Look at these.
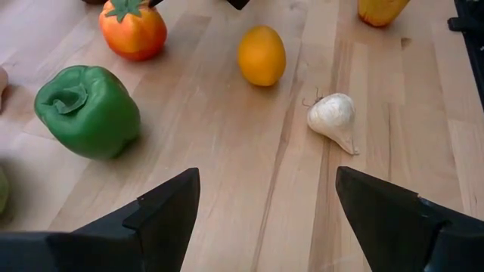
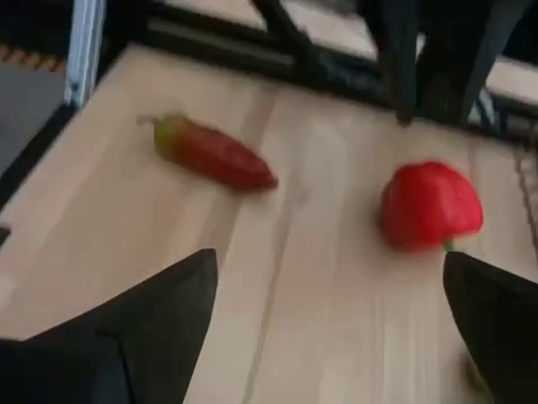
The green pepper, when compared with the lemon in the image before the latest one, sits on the left.
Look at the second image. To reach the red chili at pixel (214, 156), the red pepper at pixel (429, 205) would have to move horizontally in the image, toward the left.
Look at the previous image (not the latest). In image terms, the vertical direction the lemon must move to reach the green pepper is down.
